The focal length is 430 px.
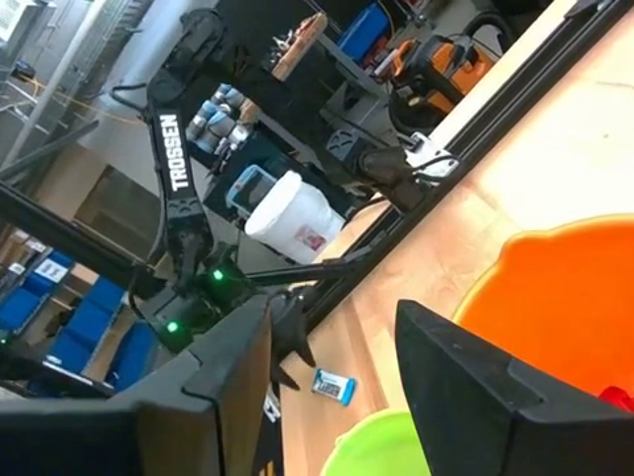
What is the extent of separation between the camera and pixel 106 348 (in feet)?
12.052

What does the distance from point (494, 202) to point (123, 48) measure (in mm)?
4746

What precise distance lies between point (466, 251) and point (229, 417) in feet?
1.638

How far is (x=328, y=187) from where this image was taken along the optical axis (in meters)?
2.703

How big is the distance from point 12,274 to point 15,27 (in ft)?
6.636

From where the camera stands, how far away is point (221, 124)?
2.599 metres

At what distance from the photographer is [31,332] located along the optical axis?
3.360 meters

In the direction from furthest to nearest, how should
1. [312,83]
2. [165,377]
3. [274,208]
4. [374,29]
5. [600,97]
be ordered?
[374,29]
[312,83]
[274,208]
[600,97]
[165,377]

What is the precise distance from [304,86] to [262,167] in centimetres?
82.1

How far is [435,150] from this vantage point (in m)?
0.681

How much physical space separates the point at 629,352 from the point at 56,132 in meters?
5.319

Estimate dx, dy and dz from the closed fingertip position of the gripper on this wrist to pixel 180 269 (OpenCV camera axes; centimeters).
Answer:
(-17.2, 1.8, 40.3)

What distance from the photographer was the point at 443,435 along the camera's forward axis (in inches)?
3.13

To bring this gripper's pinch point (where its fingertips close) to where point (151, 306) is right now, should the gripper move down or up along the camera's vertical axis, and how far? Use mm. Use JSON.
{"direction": "down", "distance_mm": 67}

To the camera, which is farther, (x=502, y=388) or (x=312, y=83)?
(x=312, y=83)

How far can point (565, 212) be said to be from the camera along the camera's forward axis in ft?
1.449

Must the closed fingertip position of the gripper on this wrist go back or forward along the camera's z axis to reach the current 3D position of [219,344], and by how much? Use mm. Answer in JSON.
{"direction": "back", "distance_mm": 34}

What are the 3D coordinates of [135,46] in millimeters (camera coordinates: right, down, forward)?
(-1875, -1969, 4301)

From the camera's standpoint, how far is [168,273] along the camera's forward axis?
0.520 metres

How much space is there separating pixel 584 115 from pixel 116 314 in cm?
405.6

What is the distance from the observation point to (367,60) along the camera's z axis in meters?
3.653

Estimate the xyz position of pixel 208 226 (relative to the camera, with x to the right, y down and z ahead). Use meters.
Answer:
(-0.139, -0.014, 0.538)

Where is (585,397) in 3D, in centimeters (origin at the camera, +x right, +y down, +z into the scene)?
(3.9, 2.3, 6.4)

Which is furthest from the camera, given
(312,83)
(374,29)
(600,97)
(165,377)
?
(374,29)

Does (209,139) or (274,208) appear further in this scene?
(209,139)

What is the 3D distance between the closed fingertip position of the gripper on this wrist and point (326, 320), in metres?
0.591

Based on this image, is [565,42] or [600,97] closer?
[600,97]
